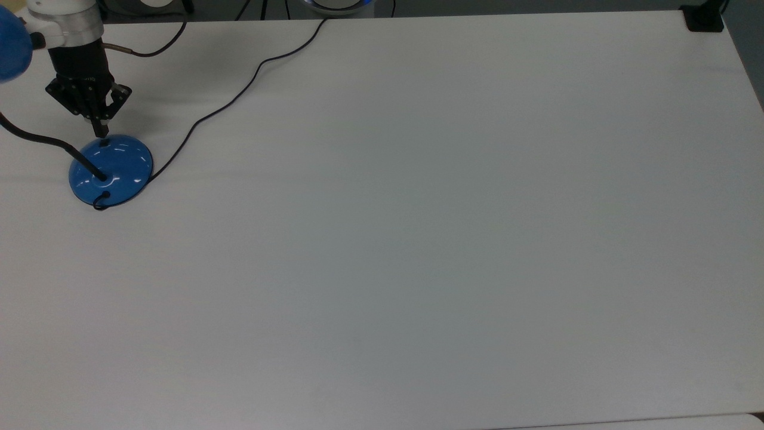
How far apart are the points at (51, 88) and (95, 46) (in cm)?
11.9
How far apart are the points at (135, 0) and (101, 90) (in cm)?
20.2
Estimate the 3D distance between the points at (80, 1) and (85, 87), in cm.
14.8
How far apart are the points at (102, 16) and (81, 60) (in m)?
0.074
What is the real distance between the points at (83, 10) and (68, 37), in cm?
4.3
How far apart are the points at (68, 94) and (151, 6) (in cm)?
26.1
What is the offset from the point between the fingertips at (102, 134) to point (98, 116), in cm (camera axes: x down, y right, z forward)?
-2.2, 1.5, -4.1
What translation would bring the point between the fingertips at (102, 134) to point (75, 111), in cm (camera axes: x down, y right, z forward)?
-2.8, -1.9, -4.6
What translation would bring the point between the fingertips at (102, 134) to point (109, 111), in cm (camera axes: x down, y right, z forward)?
-2.8, 3.7, -4.8
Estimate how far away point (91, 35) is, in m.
0.751
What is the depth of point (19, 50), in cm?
71.0
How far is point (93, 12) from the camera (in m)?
0.741
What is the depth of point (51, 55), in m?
0.766
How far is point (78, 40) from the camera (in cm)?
74.2
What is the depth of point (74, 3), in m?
0.711
